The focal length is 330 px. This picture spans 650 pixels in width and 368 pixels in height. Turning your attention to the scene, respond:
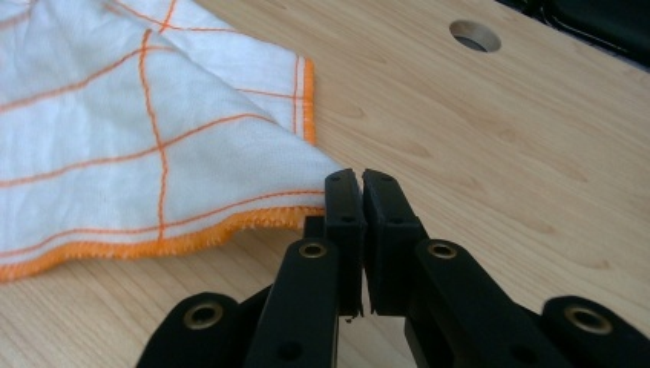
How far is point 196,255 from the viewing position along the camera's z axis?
0.154 meters

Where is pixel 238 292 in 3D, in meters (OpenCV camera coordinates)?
(-0.038, 0.048, 0.148)

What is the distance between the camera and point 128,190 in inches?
5.99

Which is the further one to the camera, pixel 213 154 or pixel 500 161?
pixel 500 161

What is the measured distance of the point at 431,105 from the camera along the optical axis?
241mm

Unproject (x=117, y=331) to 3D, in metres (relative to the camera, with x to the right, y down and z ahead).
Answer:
(-0.083, 0.059, 0.132)

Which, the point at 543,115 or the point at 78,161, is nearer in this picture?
the point at 78,161

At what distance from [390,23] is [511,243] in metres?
0.210

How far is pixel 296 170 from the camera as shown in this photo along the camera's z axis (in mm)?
141

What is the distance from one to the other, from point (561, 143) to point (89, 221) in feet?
0.967

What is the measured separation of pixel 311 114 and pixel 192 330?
16.9 cm

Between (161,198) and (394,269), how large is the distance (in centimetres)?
11.4

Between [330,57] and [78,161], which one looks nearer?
[78,161]

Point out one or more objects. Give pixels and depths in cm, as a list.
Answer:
- cloth [154, 144]: 16.2 cm

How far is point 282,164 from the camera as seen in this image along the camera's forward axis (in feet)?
0.473

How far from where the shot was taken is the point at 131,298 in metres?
0.139

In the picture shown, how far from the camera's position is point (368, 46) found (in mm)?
268

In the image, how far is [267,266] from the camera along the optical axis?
0.157 m
